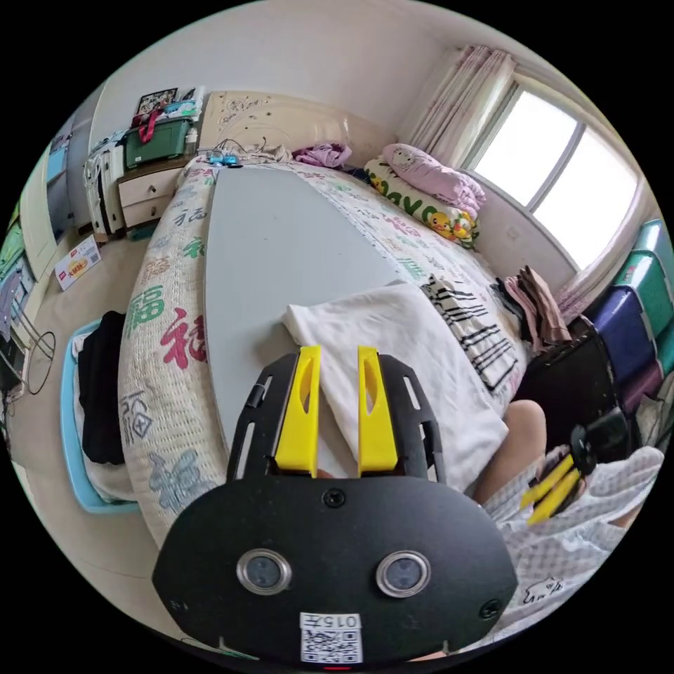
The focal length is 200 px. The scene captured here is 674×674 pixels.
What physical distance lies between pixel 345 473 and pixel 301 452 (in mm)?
165

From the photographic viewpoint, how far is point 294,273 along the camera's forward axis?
13.46 inches

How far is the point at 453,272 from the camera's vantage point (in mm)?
682

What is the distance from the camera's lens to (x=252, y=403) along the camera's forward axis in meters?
0.080

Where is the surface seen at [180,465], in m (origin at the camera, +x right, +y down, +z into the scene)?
(-0.166, 0.128, 0.141)

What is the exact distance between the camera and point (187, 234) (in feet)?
1.139

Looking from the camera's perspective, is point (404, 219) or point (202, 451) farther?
point (404, 219)

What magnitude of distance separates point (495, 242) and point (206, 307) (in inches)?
70.85

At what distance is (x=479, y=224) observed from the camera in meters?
1.129

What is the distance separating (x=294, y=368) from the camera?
0.328ft

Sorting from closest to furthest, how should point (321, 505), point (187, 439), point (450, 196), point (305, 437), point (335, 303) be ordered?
point (321, 505)
point (305, 437)
point (187, 439)
point (335, 303)
point (450, 196)

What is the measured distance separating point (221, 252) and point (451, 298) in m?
0.541

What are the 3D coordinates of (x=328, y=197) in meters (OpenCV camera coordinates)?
(-0.045, -0.628, 0.716)

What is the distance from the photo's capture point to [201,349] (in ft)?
0.734

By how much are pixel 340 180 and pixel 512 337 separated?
1.338 metres

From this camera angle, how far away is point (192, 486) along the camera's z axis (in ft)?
0.442

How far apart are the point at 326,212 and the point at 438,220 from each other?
2.599 ft

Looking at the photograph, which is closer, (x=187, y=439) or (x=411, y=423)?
(x=411, y=423)

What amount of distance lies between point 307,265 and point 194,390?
293mm

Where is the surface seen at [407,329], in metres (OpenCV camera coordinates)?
(0.102, -0.020, 0.284)

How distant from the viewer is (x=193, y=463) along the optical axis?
0.148 meters

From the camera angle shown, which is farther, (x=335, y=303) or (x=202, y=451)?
(x=335, y=303)

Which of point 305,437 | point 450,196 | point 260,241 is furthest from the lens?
point 450,196
